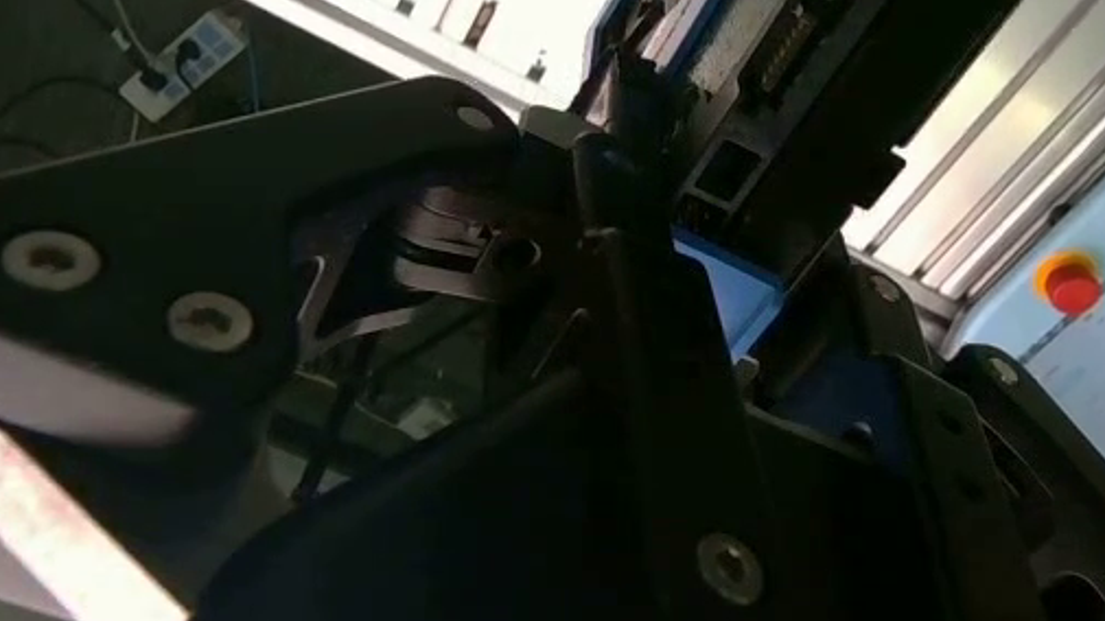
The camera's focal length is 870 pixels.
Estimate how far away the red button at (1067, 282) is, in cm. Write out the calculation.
Physical size: about 3.1 cm
Edge pixels: (1054, 269), (1092, 308)
Size in pixels = sqrt((1092 - 1054)^2 + (308 - 269)^2) = 54 px
Distance from the camera = focal length * physical size / size in pixels = 870 * 3.1 / 54 = 49.9 cm
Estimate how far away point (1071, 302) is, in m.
0.51
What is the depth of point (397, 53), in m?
0.49
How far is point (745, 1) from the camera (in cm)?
12.7
